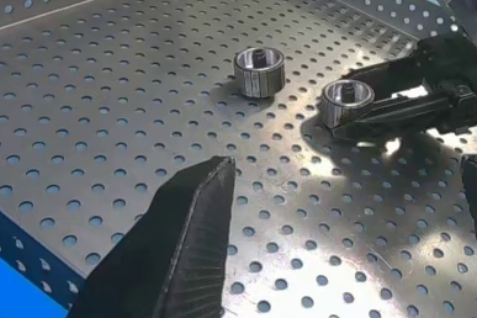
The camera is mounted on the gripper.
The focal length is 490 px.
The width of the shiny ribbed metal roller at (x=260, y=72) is 3.2 cm.
